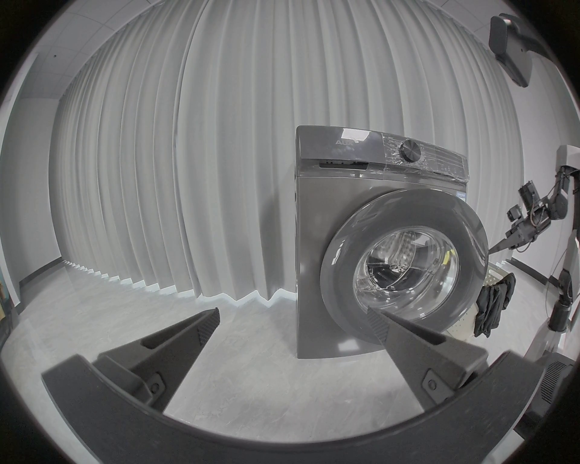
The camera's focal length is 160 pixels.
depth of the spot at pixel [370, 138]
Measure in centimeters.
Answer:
33 centimeters
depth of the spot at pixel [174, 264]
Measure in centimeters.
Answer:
90 centimeters
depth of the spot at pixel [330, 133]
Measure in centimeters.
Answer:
33 centimeters
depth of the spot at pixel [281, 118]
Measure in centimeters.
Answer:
72 centimeters
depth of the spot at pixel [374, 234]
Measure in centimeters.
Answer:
38 centimeters
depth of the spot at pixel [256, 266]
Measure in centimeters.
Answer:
91 centimeters
